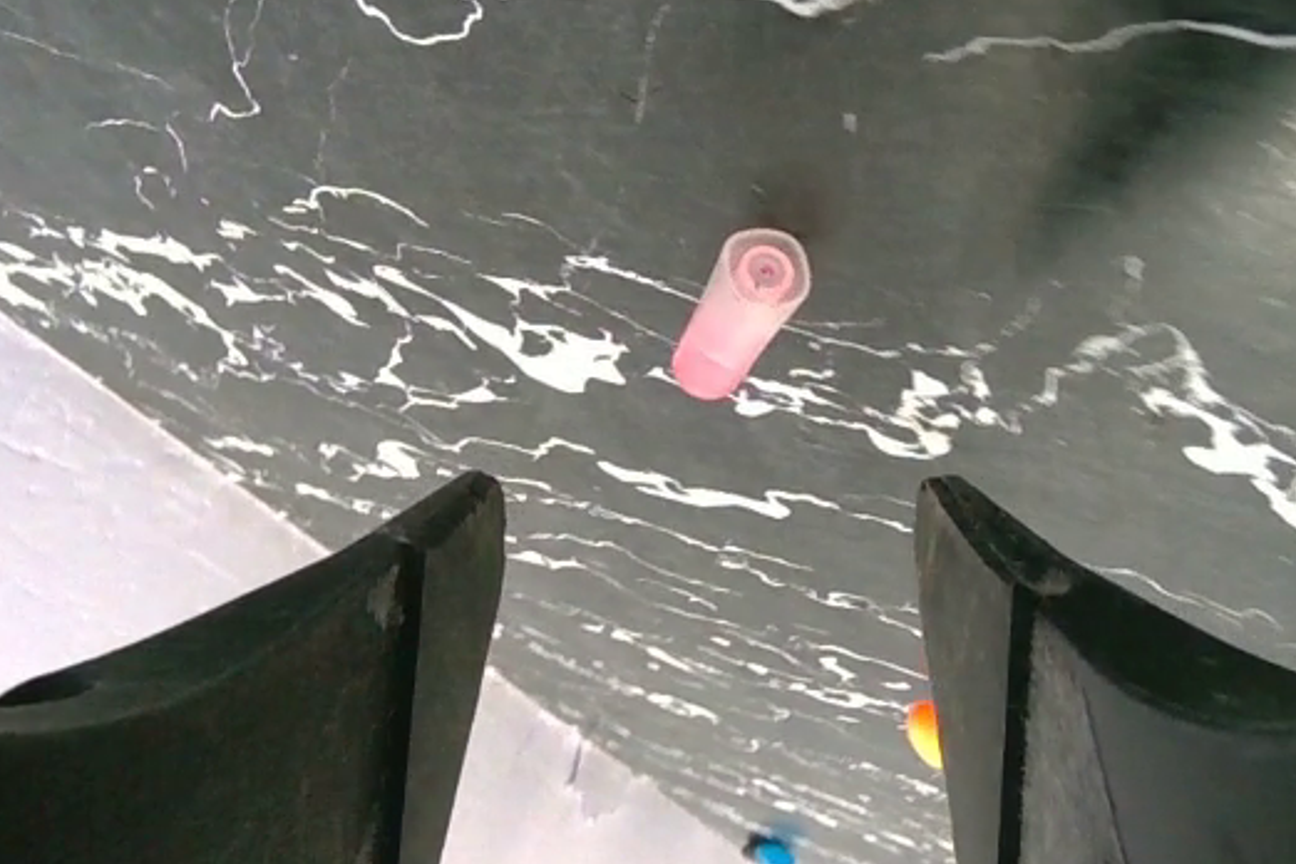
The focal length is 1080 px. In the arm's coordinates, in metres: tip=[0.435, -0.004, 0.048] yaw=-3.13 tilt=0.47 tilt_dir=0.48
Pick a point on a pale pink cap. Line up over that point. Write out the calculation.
Pale pink cap: at (738, 314)
Spot straight below the gripper: (787, 328)
Offset right in the picture ~ -0.007 m
Offset up in the picture ~ 0.003 m
Picture right, in the arm's axes = (cos(yaw), sin(yaw)) = (cos(-3.13), sin(-3.13)) = (-1.000, -0.012)
Picture up, in the arm's axes = (-sin(yaw), cos(yaw)) = (0.012, -1.000)
Move = offset right * picture right + offset up * picture up = -0.007 * (-1.000, -0.012) + 0.003 * (0.012, -1.000) = (0.007, -0.003) m
Target = tip + move = (0.435, -0.004) + (0.007, -0.003) = (0.442, -0.007) m
Distance to move = sqrt(0.007**2 + (-0.003)**2) = 0.008 m
Lined up before moving (within 0.02 m)? 0.008 < 0.02, so yes
